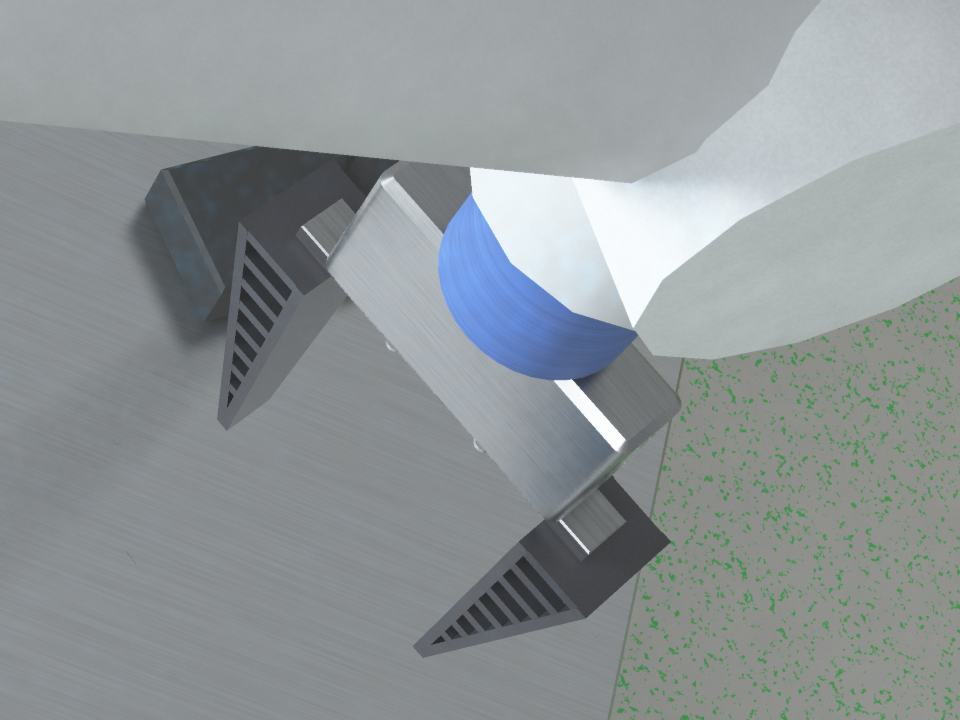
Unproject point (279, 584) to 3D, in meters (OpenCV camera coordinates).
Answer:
(-0.078, 0.088, 0.911)

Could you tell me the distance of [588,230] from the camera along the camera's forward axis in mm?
469

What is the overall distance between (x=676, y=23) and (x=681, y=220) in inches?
1.77

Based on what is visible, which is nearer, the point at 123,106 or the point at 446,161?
the point at 123,106

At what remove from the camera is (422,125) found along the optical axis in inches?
13.99

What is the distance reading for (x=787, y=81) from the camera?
15.62 inches

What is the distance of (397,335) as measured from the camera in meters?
0.585

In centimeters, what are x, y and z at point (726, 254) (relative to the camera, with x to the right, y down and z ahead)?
(4.3, -1.9, 41.2)

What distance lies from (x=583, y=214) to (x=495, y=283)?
0.057 m

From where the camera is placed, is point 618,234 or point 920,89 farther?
point 618,234

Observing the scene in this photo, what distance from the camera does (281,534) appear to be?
92.1 centimetres

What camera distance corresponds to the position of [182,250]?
945mm

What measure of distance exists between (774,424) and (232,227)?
1.113m

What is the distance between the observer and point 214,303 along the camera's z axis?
36.76 inches

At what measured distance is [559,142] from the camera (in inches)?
14.97

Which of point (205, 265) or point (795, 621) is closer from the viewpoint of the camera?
point (205, 265)

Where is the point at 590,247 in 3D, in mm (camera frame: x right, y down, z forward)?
(22, -23, 472)

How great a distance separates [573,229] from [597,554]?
0.145m

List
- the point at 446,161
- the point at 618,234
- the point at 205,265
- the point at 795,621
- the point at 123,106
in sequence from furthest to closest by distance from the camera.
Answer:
the point at 795,621
the point at 205,265
the point at 618,234
the point at 446,161
the point at 123,106

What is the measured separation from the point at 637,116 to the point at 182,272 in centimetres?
58.5

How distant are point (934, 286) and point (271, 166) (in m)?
0.520

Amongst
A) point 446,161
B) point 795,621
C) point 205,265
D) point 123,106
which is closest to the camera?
point 123,106

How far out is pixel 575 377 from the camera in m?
0.543
